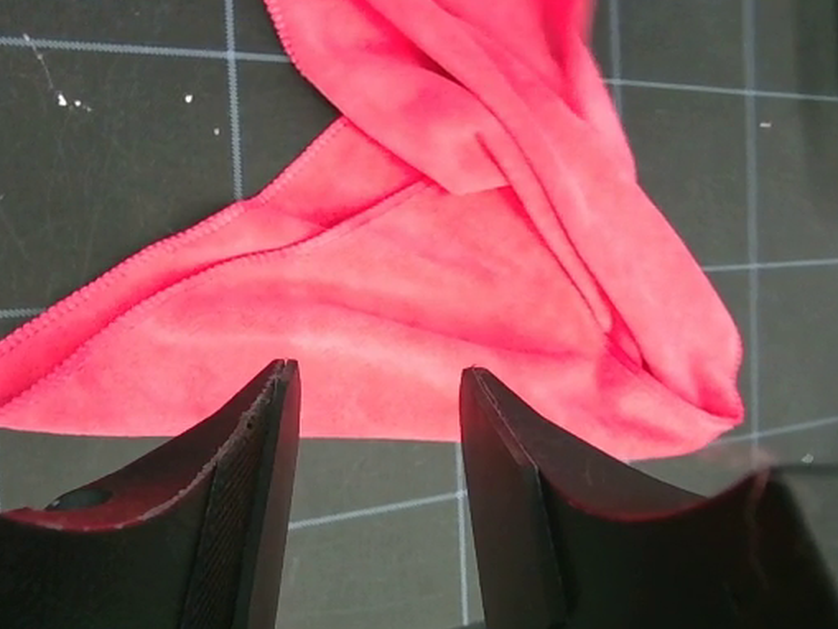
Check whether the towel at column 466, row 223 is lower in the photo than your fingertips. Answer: no
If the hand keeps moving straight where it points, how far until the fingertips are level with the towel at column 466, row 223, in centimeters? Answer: 15.5 cm
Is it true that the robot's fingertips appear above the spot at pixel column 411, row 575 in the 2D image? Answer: yes
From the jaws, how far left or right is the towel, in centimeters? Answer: 4.1 cm to the right
